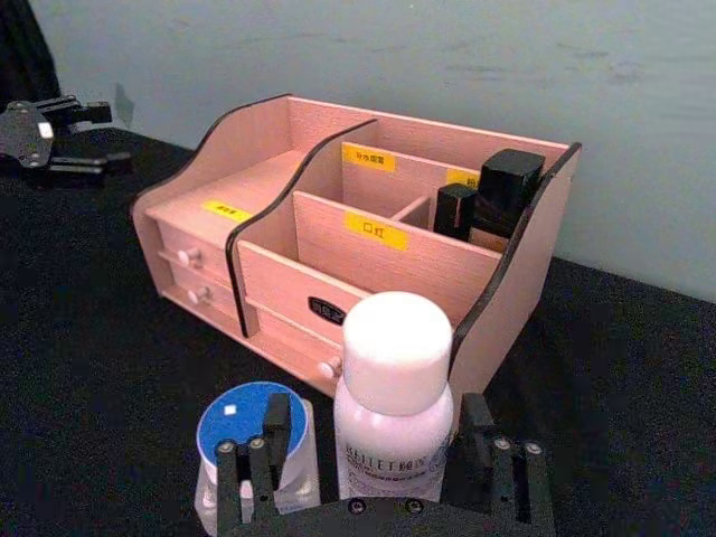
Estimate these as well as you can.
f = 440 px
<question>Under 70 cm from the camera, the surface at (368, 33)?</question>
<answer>yes</answer>
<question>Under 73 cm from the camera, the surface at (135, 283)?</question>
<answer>yes</answer>
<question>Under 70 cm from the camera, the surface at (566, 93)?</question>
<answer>yes</answer>
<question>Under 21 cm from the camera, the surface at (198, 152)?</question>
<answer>no</answer>
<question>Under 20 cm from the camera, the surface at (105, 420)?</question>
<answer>no</answer>
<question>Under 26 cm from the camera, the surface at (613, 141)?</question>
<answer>no</answer>
